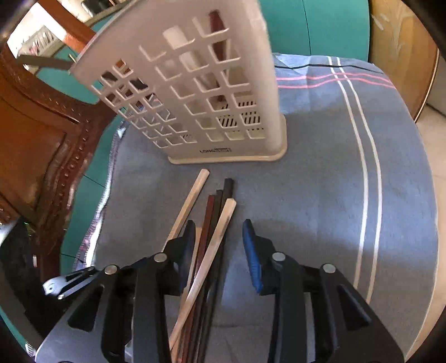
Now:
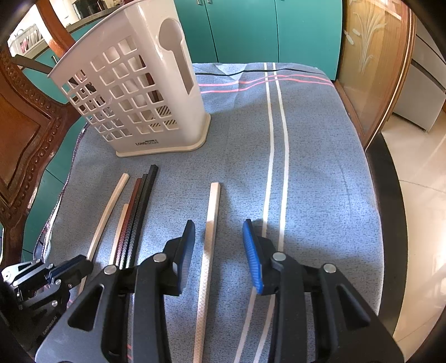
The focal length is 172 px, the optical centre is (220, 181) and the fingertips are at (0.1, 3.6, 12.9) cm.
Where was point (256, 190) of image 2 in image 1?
[353, 211]
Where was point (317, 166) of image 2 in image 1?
[403, 188]
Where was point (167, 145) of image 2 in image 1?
[242, 154]
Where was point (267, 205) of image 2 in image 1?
[364, 228]
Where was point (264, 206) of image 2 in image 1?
[361, 229]
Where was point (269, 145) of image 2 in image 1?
[359, 159]
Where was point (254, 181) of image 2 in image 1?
[350, 201]
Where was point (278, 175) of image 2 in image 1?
[373, 196]
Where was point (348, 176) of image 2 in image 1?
[423, 199]
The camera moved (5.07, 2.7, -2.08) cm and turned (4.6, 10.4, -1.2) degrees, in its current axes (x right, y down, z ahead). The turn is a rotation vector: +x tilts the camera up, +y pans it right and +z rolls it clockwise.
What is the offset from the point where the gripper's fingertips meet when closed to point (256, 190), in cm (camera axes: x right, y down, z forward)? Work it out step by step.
Match in image 1: (353, 211)
Lens distortion: too large to triangulate
Depth: about 13.2 cm
Right of the camera = (x - centre x) * depth / focal length = (256 - 220) * 13.2 / 172 = 2.8 cm
Down from the camera = (y - centre y) * depth / focal length = (190 - 181) * 13.2 / 172 = 0.7 cm
Offset = (right, down, depth) - fingertips = (2.8, 0.7, 13.2) - (0.1, 3.6, 12.9) = (2.7, -2.9, 0.3) cm
Between the fingers? no
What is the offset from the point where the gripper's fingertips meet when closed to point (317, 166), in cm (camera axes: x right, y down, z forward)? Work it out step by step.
Match in image 1: (403, 188)
Lens distortion: too large to triangulate
Depth: about 12.2 cm
Right of the camera: about 7.8 cm
Down from the camera: about -1.2 cm
Offset = (right, down, depth) - fingertips = (7.8, -1.2, 12.2) - (0.1, 3.6, 12.9) = (7.7, -4.8, -0.7) cm
Between the fingers? no
